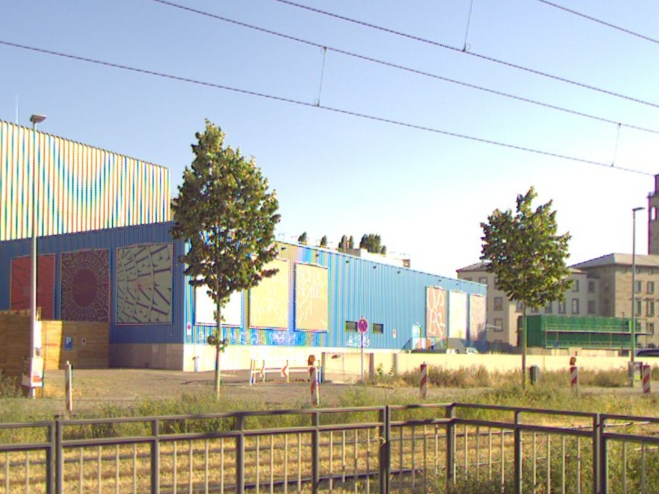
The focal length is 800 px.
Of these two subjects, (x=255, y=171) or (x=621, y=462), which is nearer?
(x=621, y=462)

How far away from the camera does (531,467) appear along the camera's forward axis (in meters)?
6.81

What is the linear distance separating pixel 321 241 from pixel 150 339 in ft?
56.0

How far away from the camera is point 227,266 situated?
16.6 m

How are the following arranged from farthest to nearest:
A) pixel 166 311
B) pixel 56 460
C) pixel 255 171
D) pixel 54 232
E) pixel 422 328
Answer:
pixel 422 328 > pixel 54 232 > pixel 166 311 > pixel 255 171 > pixel 56 460

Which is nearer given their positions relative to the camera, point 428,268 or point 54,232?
point 54,232

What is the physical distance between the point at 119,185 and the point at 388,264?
2356 cm

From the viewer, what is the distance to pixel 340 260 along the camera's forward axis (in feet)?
197

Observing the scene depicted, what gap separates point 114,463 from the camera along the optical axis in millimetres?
9545

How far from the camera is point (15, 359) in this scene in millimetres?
24202

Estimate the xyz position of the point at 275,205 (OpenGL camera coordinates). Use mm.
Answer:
(-1159, 805, -16758)

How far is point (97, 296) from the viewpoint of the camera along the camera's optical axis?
46652mm

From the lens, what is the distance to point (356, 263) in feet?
204

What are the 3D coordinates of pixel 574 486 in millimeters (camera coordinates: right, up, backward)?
(1938, -1844, -6569)

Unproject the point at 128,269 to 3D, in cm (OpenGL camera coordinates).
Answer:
(-1169, -120, -4559)

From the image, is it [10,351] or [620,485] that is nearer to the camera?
[620,485]

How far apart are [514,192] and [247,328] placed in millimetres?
28299

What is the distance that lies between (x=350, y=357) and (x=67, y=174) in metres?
31.9

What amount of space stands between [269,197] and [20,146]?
4687cm

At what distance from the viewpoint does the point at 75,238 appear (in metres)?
48.2

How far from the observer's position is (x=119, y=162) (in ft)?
222

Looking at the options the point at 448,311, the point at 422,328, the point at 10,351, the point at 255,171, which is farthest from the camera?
the point at 448,311

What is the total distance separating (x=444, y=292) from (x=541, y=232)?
54.7m
